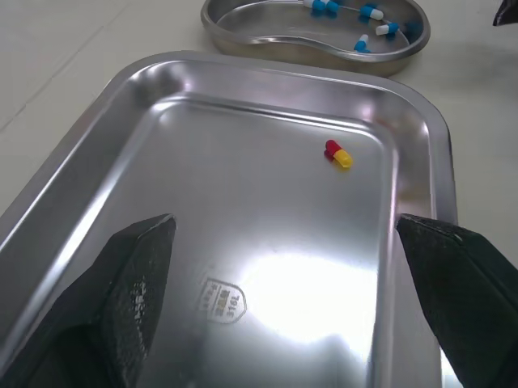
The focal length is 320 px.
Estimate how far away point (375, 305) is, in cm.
15.1
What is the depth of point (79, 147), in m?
0.192
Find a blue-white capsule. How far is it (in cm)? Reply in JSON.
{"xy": [373, 15], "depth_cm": 28.3}
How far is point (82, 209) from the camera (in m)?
0.189
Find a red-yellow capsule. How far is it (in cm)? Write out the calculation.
Position in the image: (338, 153)
Endpoints: (326, 143), (350, 165)
Apparent span = sqrt((350 - 326)^2 + (165 - 143)^2) = 33 px
Real span: about 2.1 cm
Distance = focal length * real span / apparent span = 320 * 2.1 / 33 = 20.4 cm
